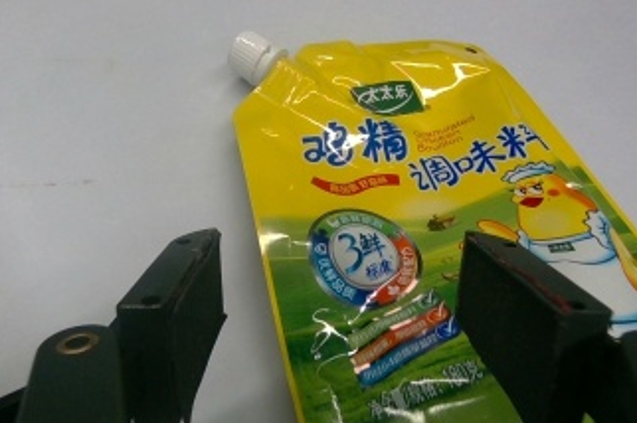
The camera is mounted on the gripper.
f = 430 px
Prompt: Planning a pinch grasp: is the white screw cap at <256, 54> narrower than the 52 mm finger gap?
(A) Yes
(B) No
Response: (A) Yes

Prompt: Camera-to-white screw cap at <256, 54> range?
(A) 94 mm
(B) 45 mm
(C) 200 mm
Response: (C) 200 mm

